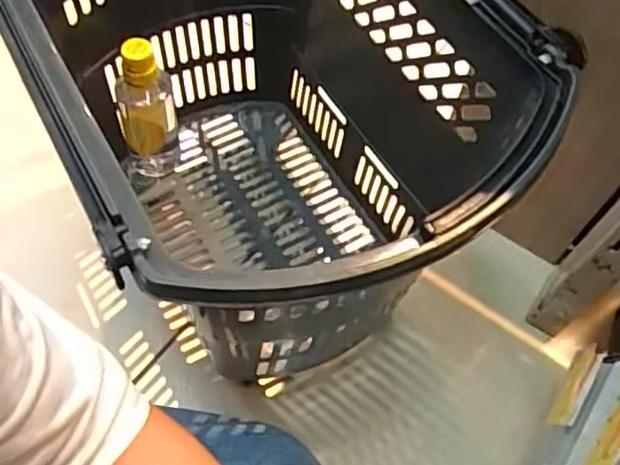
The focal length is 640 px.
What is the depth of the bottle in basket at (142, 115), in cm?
77.6
